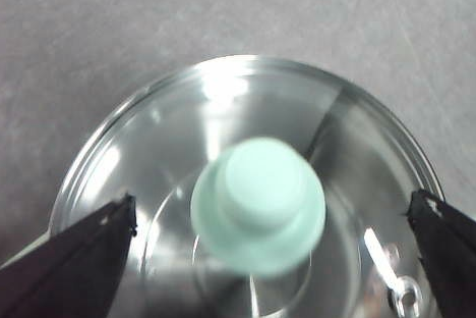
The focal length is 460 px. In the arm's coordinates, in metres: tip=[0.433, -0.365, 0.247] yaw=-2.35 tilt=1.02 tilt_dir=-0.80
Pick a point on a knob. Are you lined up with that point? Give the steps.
Knob: at (257, 201)
Where the gripper would land if lowered straight down: (274, 261)
Gap right in the image ≈ -0.006 m
Gap up in the image ≈ 0.013 m
Image right, in the arm's axes = (cos(yaw), sin(yaw)) = (cos(-2.35), sin(-2.35)) = (-0.703, -0.711)
Image up, in the arm's axes = (-sin(yaw), cos(yaw)) = (0.711, -0.703)
Move = gap right × image right + gap up × image up = -0.006 × (-0.703, -0.711) + 0.013 × (0.711, -0.703) = (0.013, -0.005) m
Goal = tip + move = (0.433, -0.365) + (0.013, -0.005) = (0.446, -0.370) m
Distance to move = √(0.013² + (-0.005)²) = 0.014 m
Lined up (within 0.02 m)? 0.014 < 0.02, so yes
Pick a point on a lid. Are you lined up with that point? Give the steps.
Lid: at (165, 146)
Where the gripper would land if lowered straight down: (274, 261)
Gap right in the image ≈ -0.050 m
Gap up in the image ≈ 0.062 m
Image right, in the arm's axes = (cos(yaw), sin(yaw)) = (cos(-2.35), sin(-2.35)) = (-0.703, -0.711)
Image up, in the arm's axes = (-sin(yaw), cos(yaw)) = (0.711, -0.703)
Move = gap right × image right + gap up × image up = -0.050 × (-0.703, -0.711) + 0.062 × (0.711, -0.703) = (0.079, -0.008) m
Goal = tip + move = (0.433, -0.365) + (0.079, -0.008) = (0.512, -0.373) m
Distance to move = √(0.079² + (-0.008)²) = 0.079 m
Lined up (within 0.02 m)? 0.079 ≥ 0.02, so no
